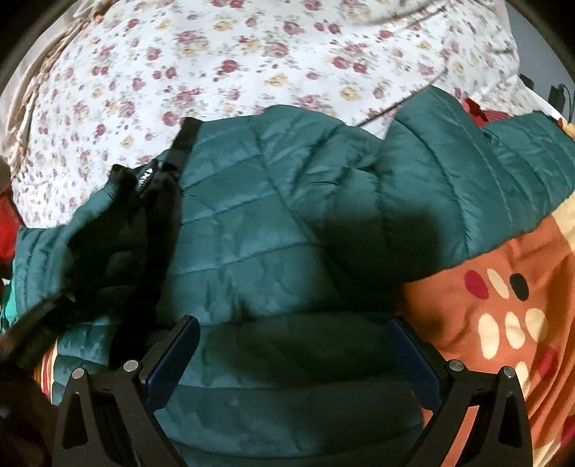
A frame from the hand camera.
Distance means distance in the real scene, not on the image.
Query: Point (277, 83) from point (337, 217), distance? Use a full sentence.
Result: Measured in 3D, the distance from point (277, 83) to point (337, 217) is 23.4 cm.
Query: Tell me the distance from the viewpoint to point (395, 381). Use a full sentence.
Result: Measured from the camera, point (395, 381) is 10.4 cm away.
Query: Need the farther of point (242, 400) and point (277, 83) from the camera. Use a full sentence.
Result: Ranking point (242, 400) and point (277, 83) by depth, the farther comes out as point (277, 83).
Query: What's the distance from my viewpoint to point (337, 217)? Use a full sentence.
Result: Point (337, 217) appears at a camera distance of 13.5 cm.
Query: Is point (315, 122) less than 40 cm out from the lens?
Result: Yes
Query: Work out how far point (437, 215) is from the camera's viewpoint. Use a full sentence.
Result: Along the camera's viewing axis, point (437, 215) is 9.7 cm out.
